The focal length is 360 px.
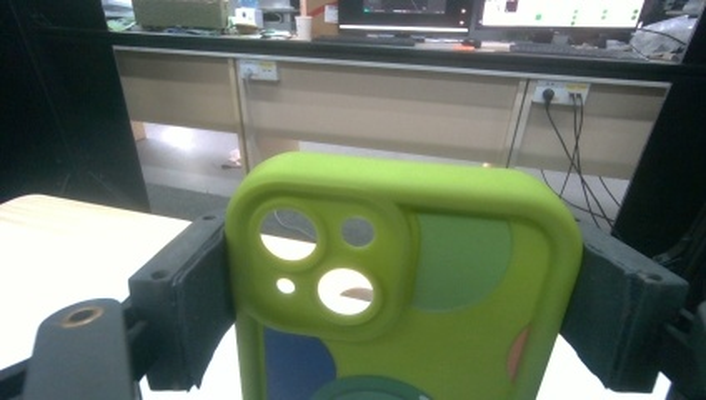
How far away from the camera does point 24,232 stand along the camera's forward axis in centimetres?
42.6

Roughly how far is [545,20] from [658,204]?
2.888 ft

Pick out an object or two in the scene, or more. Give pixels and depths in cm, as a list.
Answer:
- lime-green phone case (408, 282): 7.1 cm

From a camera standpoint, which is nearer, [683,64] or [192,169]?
[683,64]

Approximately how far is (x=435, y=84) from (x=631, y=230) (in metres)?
0.83

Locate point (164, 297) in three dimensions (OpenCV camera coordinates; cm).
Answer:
(-3.2, 1.6, 6.1)

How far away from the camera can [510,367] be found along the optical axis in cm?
7.5

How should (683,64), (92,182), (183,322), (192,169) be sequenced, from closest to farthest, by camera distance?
(183,322) → (683,64) → (92,182) → (192,169)

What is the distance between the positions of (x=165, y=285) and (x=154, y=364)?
0.02 meters

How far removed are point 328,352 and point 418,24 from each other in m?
1.82

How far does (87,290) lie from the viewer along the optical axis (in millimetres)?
348

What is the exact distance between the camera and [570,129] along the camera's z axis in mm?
1317

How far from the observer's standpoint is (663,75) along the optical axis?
3.000 ft

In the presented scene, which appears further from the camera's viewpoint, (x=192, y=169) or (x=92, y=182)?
(x=192, y=169)

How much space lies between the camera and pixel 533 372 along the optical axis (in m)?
0.07

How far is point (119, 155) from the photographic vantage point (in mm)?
1301

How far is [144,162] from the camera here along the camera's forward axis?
2.19m

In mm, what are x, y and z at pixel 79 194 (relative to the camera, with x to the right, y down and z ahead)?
(-1039, -24, 1363)
